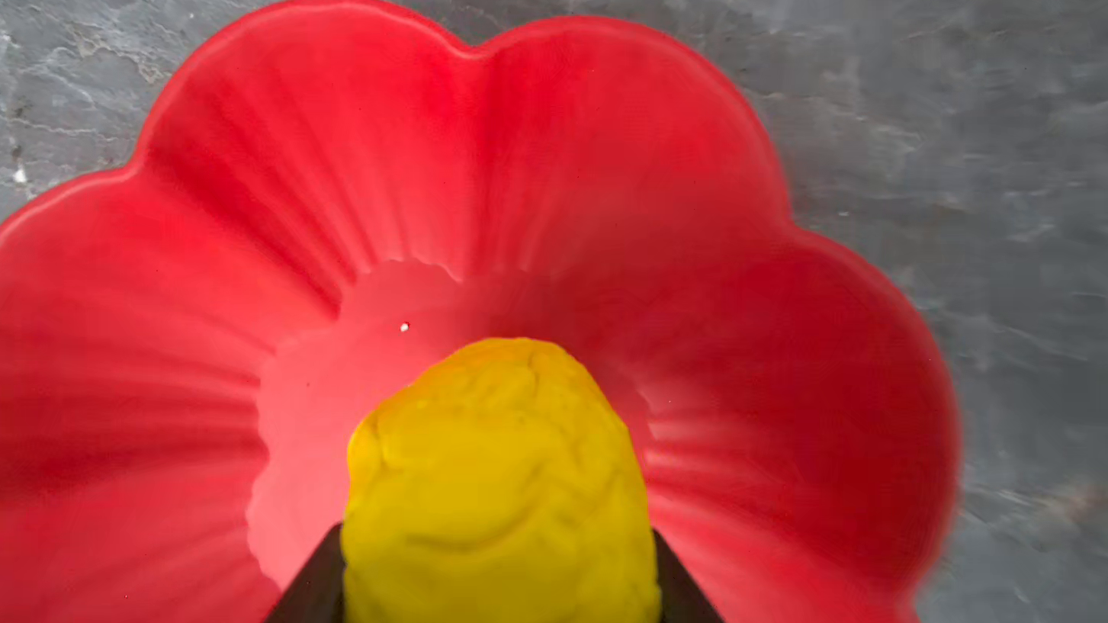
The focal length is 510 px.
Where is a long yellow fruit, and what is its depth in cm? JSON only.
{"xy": [498, 534], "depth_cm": 6.3}
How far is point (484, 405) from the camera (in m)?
0.074
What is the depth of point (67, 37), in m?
0.173
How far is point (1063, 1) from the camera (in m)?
0.175
